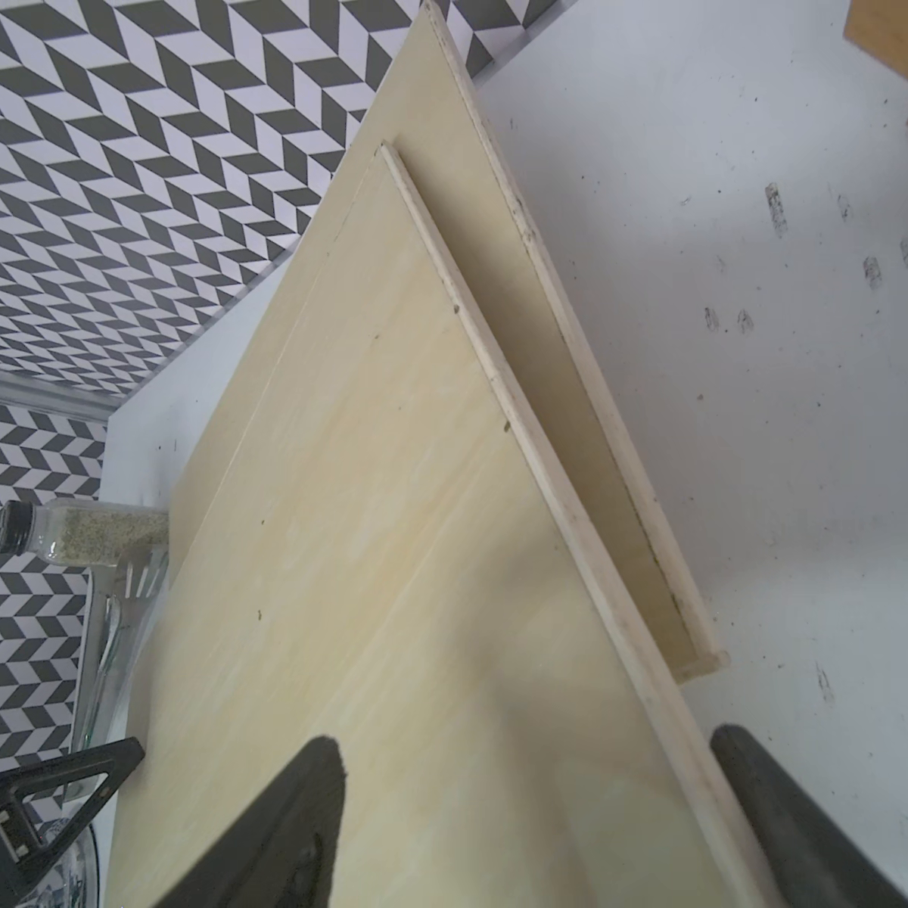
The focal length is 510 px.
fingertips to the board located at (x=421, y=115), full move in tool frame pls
0.024 meters to the left, then 0.111 meters up, then 0.157 meters forward
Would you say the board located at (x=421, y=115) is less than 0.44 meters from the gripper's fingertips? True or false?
true
